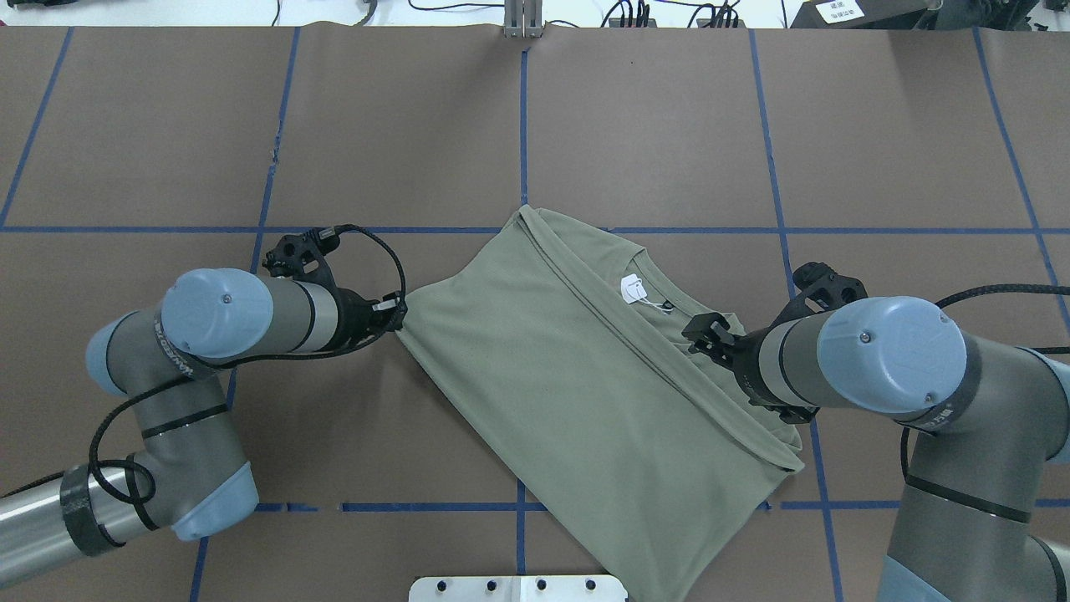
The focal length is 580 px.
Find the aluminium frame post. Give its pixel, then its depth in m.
(522, 18), 0.991 m
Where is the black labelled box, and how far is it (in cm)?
(830, 14), 109.9 cm
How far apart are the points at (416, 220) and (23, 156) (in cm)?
64.3
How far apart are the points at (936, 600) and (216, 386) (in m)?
0.611
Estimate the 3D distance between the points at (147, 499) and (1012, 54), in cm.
142.2
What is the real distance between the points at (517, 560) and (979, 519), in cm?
50.2
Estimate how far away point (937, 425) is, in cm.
41.0
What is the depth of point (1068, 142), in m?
0.969
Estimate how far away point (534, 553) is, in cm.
73.6
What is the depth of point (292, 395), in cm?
80.3
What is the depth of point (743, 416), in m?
0.790
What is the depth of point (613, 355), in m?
0.823
